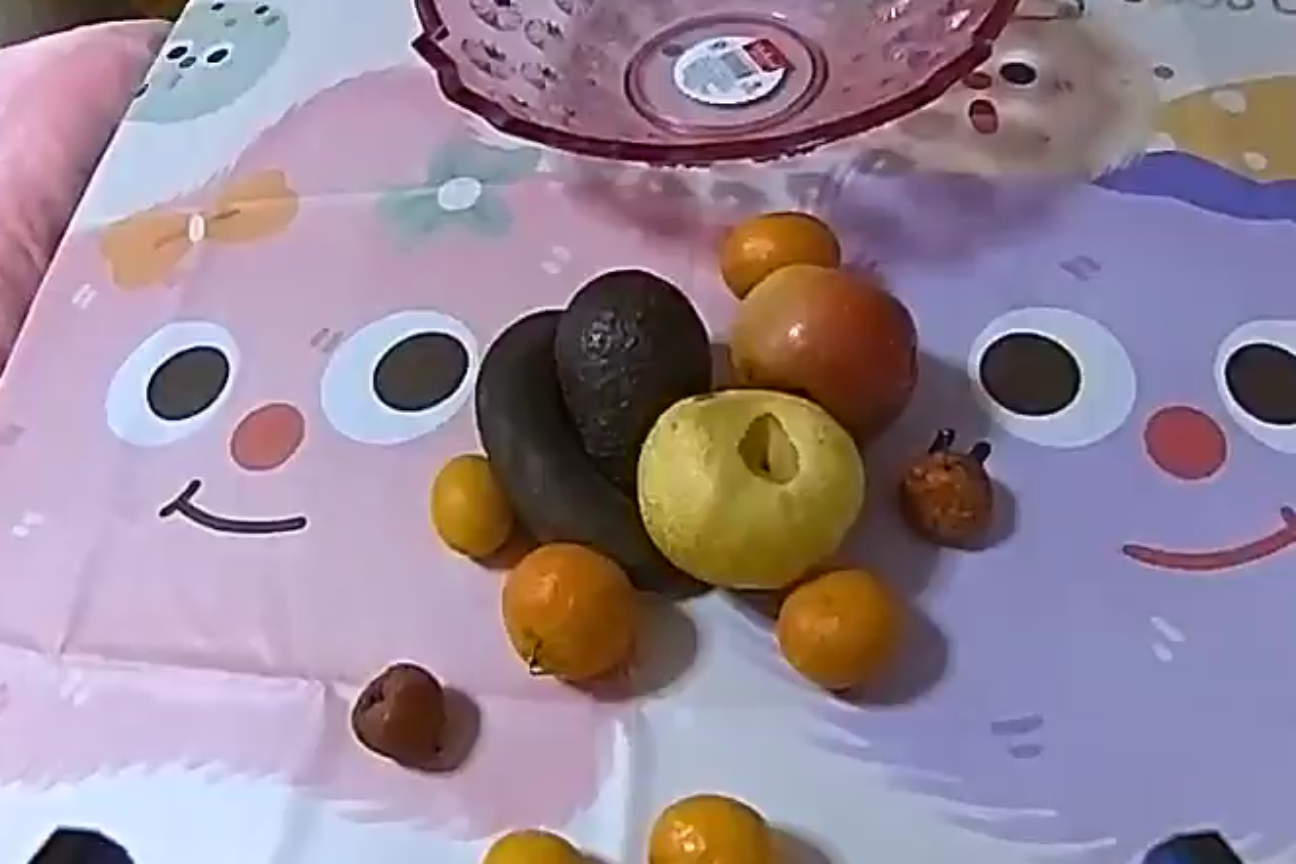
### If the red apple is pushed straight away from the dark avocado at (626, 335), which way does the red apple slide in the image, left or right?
Right

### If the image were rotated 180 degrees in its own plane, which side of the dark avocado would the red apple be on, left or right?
Left

